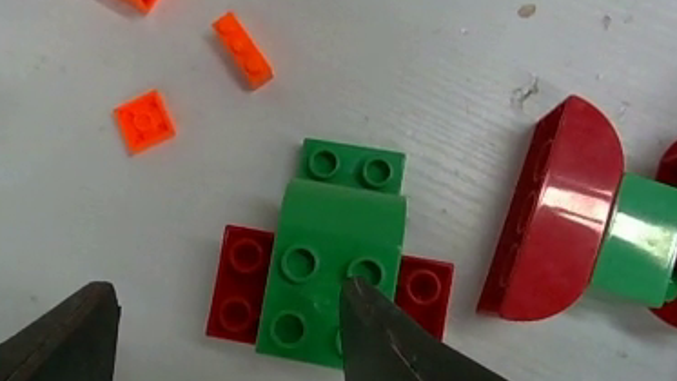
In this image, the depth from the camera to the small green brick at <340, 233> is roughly 17 cm.
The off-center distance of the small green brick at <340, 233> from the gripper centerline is 3 cm to the right.
